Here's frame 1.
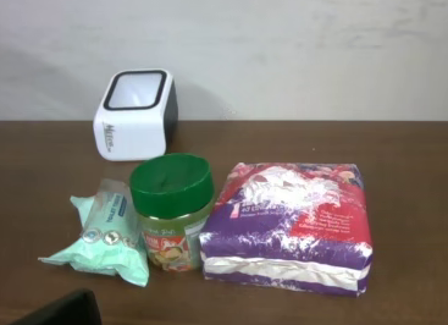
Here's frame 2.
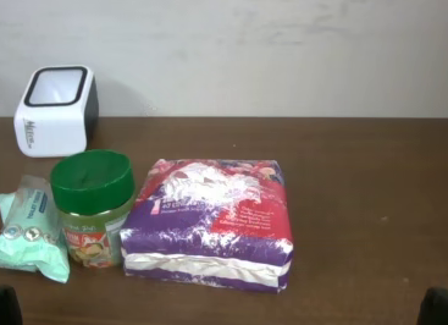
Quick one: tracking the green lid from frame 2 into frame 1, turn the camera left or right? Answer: right
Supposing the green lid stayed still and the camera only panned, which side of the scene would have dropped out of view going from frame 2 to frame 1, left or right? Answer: right
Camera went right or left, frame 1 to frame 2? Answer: right
